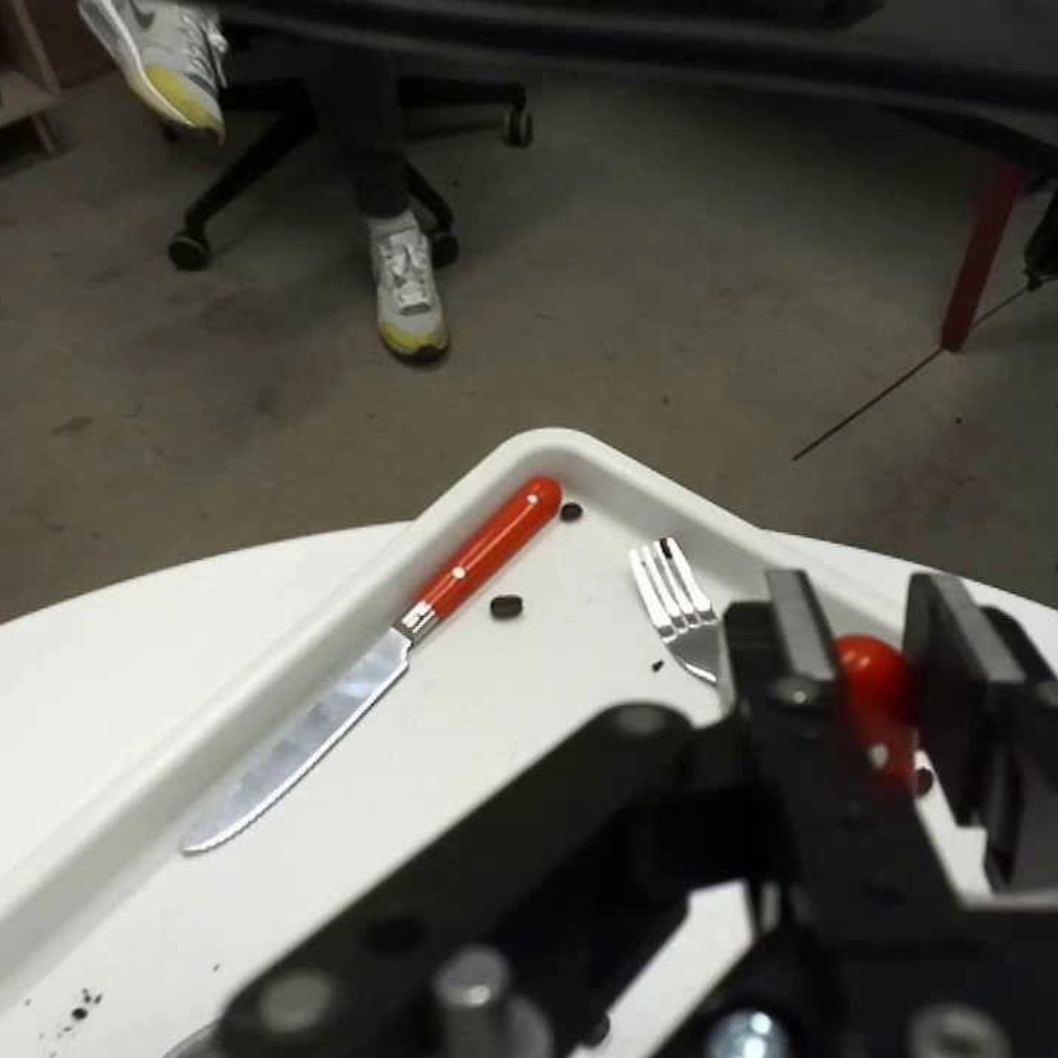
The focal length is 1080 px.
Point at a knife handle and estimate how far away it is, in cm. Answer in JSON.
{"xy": [525, 512], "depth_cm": 47.5}
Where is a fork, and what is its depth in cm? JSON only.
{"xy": [682, 614], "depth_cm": 45.9}
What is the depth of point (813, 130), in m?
2.207
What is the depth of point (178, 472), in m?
1.518
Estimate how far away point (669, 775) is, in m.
0.112
